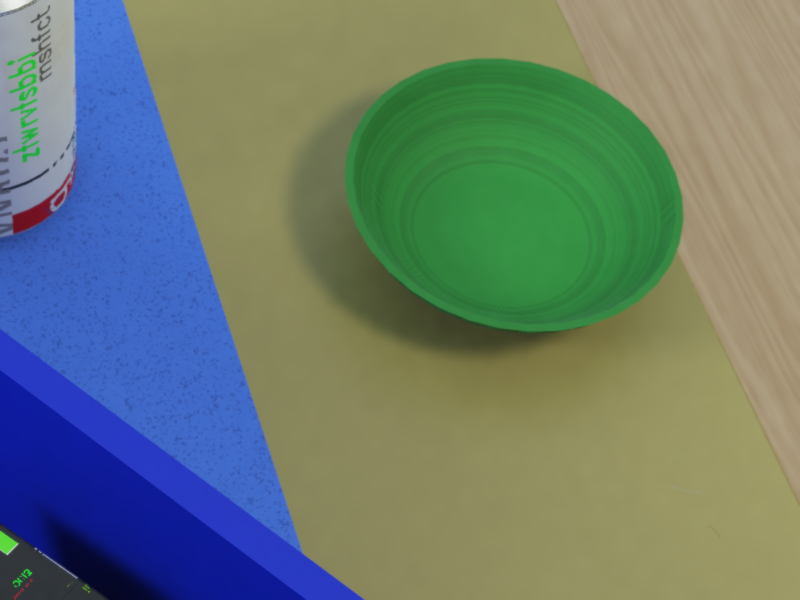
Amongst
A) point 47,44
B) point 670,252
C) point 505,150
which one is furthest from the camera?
point 505,150

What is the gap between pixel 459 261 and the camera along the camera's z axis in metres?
0.657

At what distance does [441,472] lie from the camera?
2.004ft

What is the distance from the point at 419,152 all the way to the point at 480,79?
3.7cm

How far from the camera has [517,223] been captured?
67.1 centimetres

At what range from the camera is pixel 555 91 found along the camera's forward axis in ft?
2.236

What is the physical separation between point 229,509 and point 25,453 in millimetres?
74

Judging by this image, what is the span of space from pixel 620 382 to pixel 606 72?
96.1 cm

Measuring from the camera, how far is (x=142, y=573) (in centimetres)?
50.4

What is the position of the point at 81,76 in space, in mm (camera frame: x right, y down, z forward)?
(-122, -86, 687)

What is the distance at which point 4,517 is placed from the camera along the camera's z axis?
1.784 feet

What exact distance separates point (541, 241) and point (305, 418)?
0.118m

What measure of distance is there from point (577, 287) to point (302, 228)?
0.103m

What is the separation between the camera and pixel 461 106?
68.1cm

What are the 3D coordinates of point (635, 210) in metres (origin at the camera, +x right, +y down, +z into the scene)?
(0.087, -0.033, 0.666)

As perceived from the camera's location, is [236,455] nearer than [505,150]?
Yes

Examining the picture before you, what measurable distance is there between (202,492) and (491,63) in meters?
0.272

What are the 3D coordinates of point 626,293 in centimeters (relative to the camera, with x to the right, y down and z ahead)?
(8.0, -0.2, 63.4)

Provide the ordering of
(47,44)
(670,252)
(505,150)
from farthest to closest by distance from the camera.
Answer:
1. (505,150)
2. (670,252)
3. (47,44)

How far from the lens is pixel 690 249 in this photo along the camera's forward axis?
1.471 meters

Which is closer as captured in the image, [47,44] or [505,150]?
[47,44]

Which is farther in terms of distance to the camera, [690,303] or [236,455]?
[690,303]

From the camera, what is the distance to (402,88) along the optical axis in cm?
66.4
